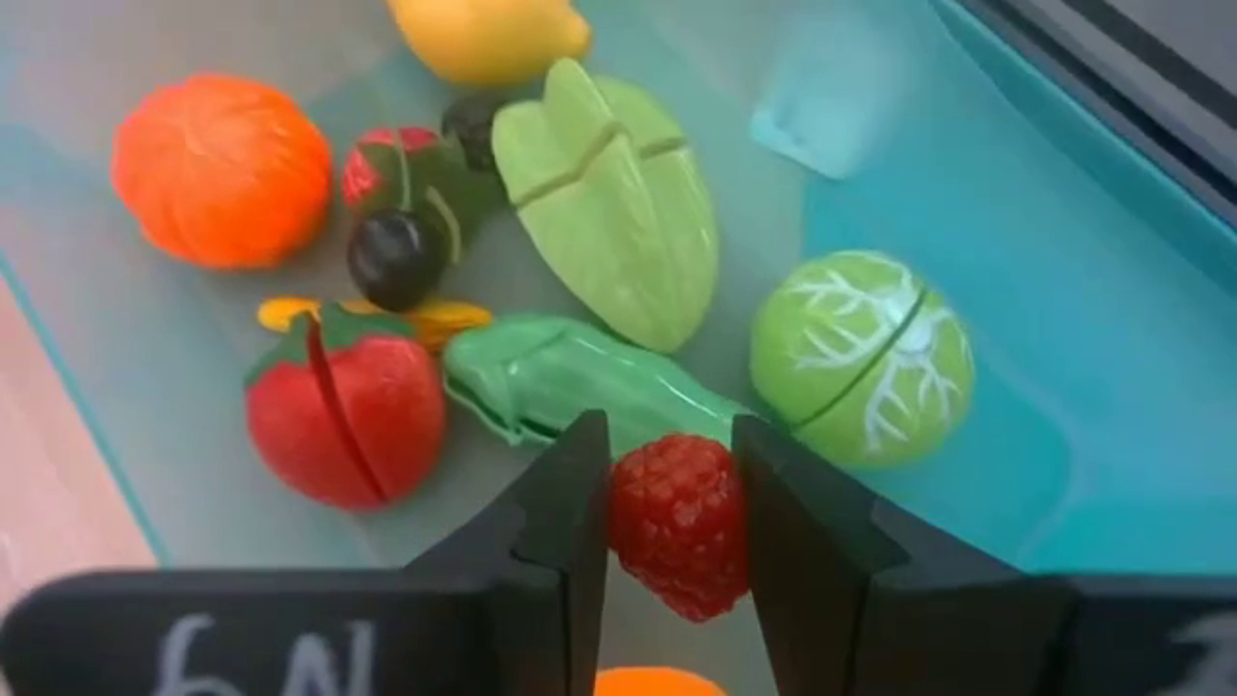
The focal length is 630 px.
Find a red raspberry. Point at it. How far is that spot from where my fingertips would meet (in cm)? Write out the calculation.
Where the fingertips would meet: at (677, 450), depth ~ 10.9 cm
Red raspberry: at (679, 521), depth ~ 9.3 cm
Ahead = object depth - fingertip depth = 9.3 - 10.9 = -1.6 cm
Right of the fingertips ~ -0.1 cm
Down from the fingertips ~ 0.8 cm
Straight-line distance = sqrt(ahead**2 + right**2 + down**2) = sqrt((-1.6)**2 + (-0.1)**2 + 0.8**2) = 1.8 cm
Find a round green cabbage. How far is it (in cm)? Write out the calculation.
Position in the image: (863, 362)
Edges: (787, 277), (938, 445)
Size in the image = sqrt((938 - 787)**2 + (445 - 277)**2) = 226 px
True size ~ 5.2 cm
Depth = focal length * true size / size in the image = 630 * 5.2 / 226 = 14.5 cm
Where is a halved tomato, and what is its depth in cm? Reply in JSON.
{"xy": [346, 408], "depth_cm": 13.4}
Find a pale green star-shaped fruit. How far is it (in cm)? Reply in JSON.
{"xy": [607, 194], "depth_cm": 15.4}
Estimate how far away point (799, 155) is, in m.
0.203
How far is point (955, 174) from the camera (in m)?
0.199
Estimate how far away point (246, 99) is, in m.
0.162
